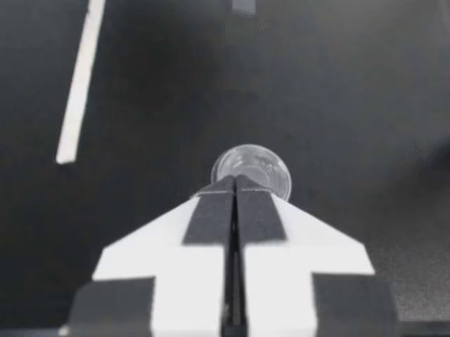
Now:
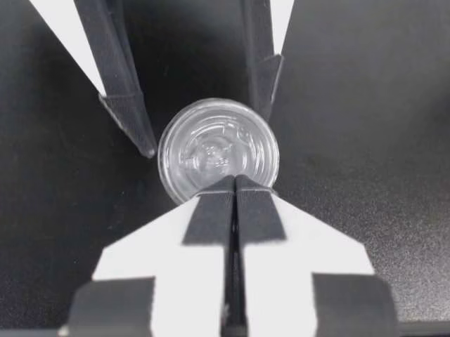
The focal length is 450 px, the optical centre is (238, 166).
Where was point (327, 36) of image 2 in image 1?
[332, 108]
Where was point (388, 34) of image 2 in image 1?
[375, 114]
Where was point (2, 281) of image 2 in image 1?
[93, 237]
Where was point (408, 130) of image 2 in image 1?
[381, 184]
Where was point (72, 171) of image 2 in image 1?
[148, 171]
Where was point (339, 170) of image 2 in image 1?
[329, 203]
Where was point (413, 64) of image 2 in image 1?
[389, 139]
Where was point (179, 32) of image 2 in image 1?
[231, 88]
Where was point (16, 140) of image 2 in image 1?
[112, 144]
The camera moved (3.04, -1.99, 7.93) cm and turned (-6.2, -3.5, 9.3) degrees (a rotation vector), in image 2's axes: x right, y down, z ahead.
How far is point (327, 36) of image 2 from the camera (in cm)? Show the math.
In image 1: (332, 108)
Lens distortion: small
With the camera's turn undone = (332, 108) rotated by (6.2, 3.5, -9.3) degrees = (348, 39)
Shift in x = 348 - 327 = 21 px
Pixels from centre = 348 - 238 = 110 px
Depth = (focal length × move right - pixels from centre × move ahead) / shift = (450 × 3.04 - 110 × 7.93) / 21 = (1368 - 872.3) / 21 = 495.7 / 21 = 23.6 cm
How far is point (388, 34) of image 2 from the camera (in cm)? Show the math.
In image 1: (375, 114)
Lens distortion: small
With the camera's turn undone = (375, 114) rotated by (6.2, 3.5, -9.3) degrees = (394, 38)
Shift in x = 394 - 388 = 6 px, too small to triangulate
Estimated depth ≈ 23.8 cm
